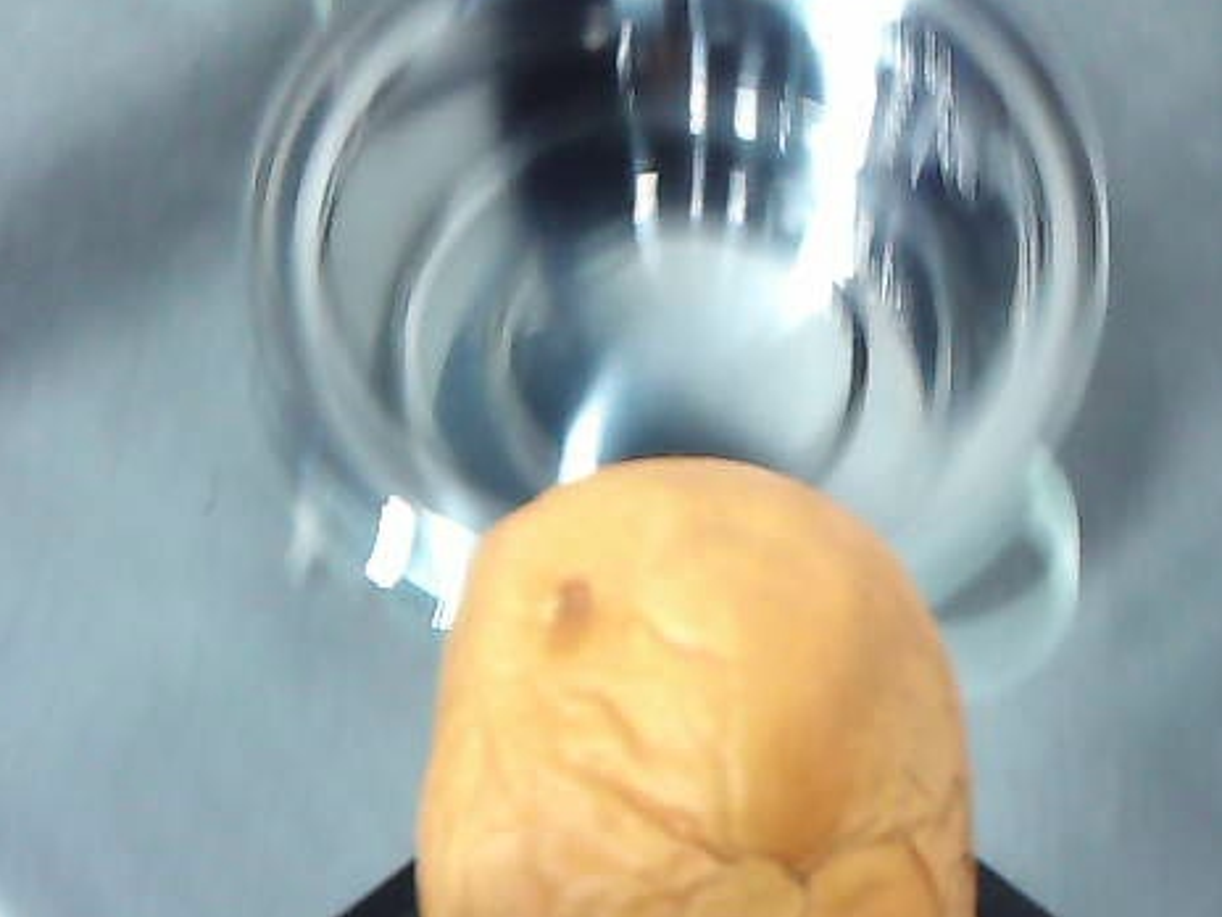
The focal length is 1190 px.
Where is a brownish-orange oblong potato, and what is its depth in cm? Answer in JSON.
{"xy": [696, 857], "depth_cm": 8.8}
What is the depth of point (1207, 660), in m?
0.44
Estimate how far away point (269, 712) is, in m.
0.43
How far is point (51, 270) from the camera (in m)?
0.47
